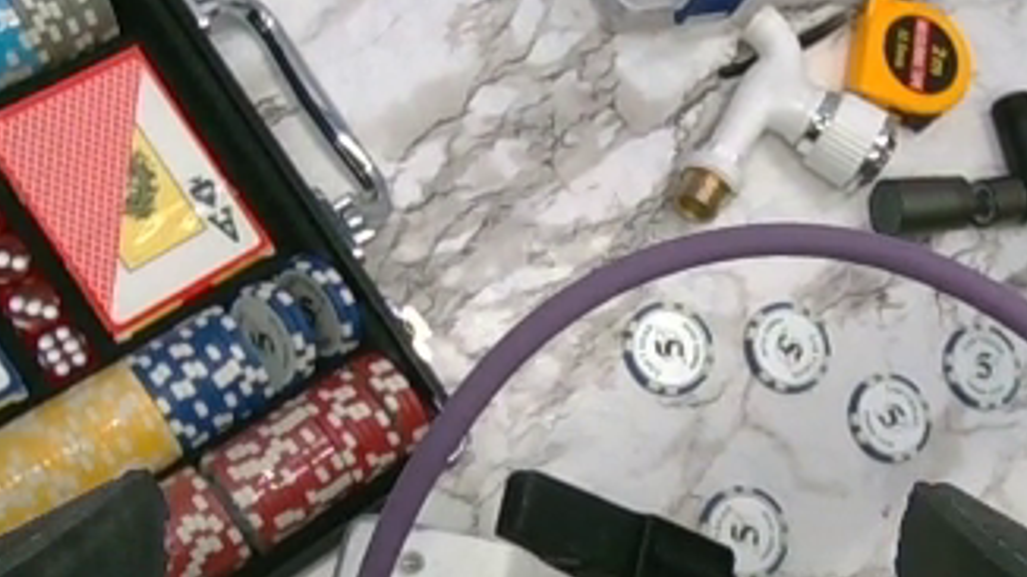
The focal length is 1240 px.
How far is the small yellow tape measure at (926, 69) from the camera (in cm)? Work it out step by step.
Real size ≈ 6.1 cm
Endpoints: (855, 26), (966, 93)
Size in the image = √((966 − 855)² + (93 − 26)²) = 130 px
Depth = focal length × real size ÷ size in the image = 1240 × 6.1 ÷ 130 = 58.2 cm
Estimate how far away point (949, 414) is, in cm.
56.2
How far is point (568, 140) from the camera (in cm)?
53.2
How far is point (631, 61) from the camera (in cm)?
54.9
